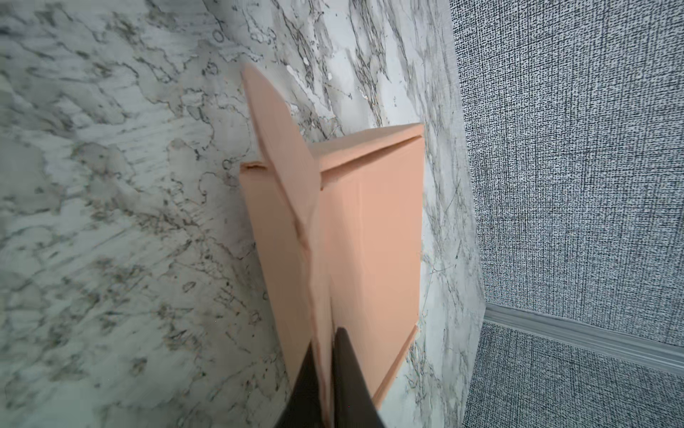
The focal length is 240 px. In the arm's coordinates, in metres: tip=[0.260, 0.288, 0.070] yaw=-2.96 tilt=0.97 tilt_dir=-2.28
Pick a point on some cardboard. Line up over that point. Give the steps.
Cardboard: at (333, 198)
Where the gripper would land: (252, 309)
Offset right in the image ≈ -0.008 m (measured parallel to the ground, though from here the point appears right of the landing spot)
Offset up in the image ≈ 0.053 m
Image right, in the arm's axes = (cos(yaw), sin(yaw)) = (cos(-2.96), sin(-2.96)) = (-0.984, -0.181)
Image up, in the arm's axes = (-sin(yaw), cos(yaw)) = (0.181, -0.984)
Move = offset right × image right + offset up × image up = -0.008 × (-0.984, -0.181) + 0.053 × (0.181, -0.984) = (0.017, -0.051) m
Target = tip + move = (0.260, 0.288) + (0.017, -0.051) = (0.277, 0.237) m
Length of the move = √(0.017² + (-0.051)²) = 0.054 m
Lined up before moving (within 0.02 m)? 0.054 ≥ 0.02, so no
